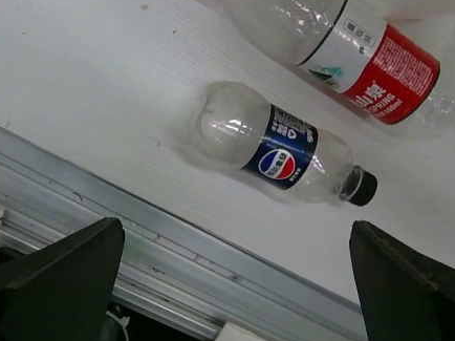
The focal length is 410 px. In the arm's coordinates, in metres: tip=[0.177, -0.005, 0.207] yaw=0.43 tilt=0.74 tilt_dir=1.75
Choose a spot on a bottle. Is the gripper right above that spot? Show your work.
Bottle: pixel (243, 131)
Spot straight below the gripper: (190, 160)
Offset right in the picture ≈ 0.034 m
Offset up in the picture ≈ 0.026 m
Picture right, in the arm's axes = (cos(yaw), sin(yaw)) = (cos(0.43), sin(0.43)) = (0.909, 0.417)
Picture up, in the arm's axes = (-sin(yaw), cos(yaw)) = (-0.417, 0.909)
Move = offset right * picture right + offset up * picture up = 0.034 * (0.909, 0.417) + 0.026 * (-0.417, 0.909) = (0.020, 0.038) m
New position = tip + move = (0.177, -0.005) + (0.020, 0.038) = (0.197, 0.033) m
Distance to move = sqrt(0.020^2 + 0.038^2) = 0.043 m
Lined up (within 0.02 m)? 0.043 >= 0.02, so no
